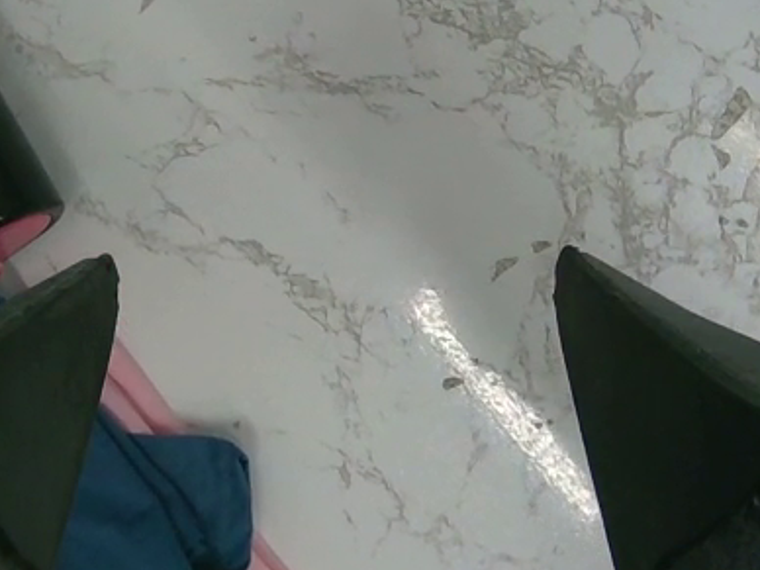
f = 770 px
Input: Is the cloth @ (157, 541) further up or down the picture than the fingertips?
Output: down
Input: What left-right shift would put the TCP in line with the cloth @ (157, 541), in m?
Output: left: 0.085
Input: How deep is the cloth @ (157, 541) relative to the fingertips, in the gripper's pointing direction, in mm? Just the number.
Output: 16
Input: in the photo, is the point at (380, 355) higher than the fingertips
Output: no
